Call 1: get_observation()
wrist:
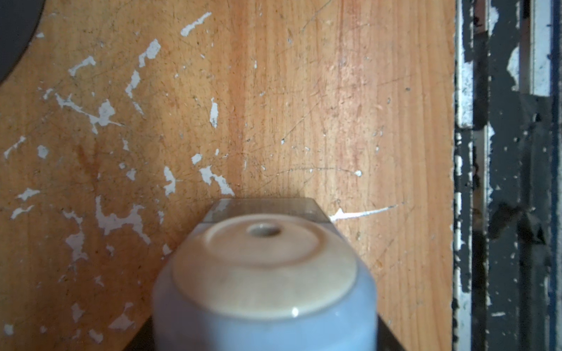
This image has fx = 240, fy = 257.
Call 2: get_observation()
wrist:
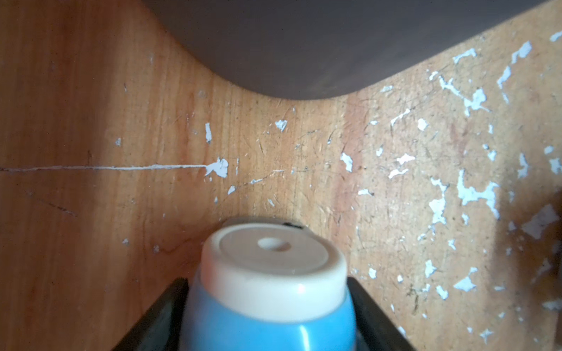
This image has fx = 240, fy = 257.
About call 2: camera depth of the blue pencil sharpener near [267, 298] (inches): 2.5
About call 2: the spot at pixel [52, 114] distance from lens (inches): 5.0
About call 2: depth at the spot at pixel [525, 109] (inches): 5.9
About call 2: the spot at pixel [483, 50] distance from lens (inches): 5.7
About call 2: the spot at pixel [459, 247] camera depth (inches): 6.1
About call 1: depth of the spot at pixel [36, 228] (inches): 4.6
